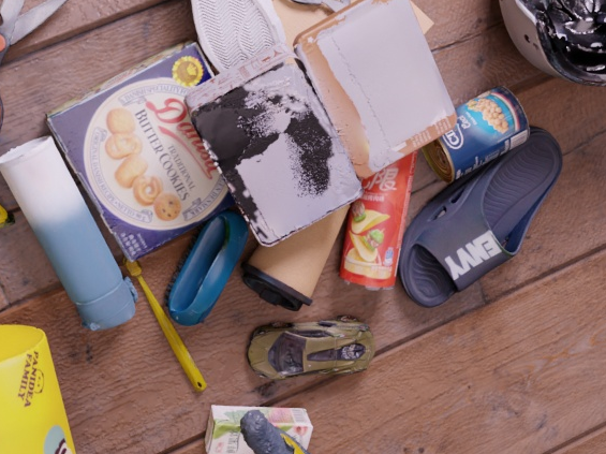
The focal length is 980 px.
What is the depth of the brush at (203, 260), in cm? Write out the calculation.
Opposite edges: (238, 212), (177, 322)
True span parallel to the image plane ≈ 14.2 cm
Span in the image = √((238 - 177)² + (322 - 212)²) = 126 px
Depth = focal length · true span / span in the image = 980 · 14.2 / 126 = 110.4 cm
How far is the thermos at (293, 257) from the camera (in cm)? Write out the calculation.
Opposite edges: (335, 210), (294, 311)
True span parallel to the image plane ≈ 12.5 cm
Span in the image = √((335 - 294)² + (311 - 210)²) = 109 px
Depth = focal length · true span / span in the image = 980 · 12.5 / 109 = 112.4 cm
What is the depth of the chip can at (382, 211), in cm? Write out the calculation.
Opposite edges: (412, 149), (385, 288)
True span parallel to the image plane ≈ 16.5 cm
Span in the image = √((412 - 385)² + (288 - 149)²) = 142 px
Depth = focal length · true span / span in the image = 980 · 16.5 / 142 = 113.9 cm
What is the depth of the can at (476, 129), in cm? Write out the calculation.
Opposite edges: (425, 160), (522, 107)
True span parallel to the image plane ≈ 13.0 cm
Span in the image = √((522 - 425)² + (160 - 107)²) = 111 px
Depth = focal length · true span / span in the image = 980 · 13.0 / 111 = 114.8 cm
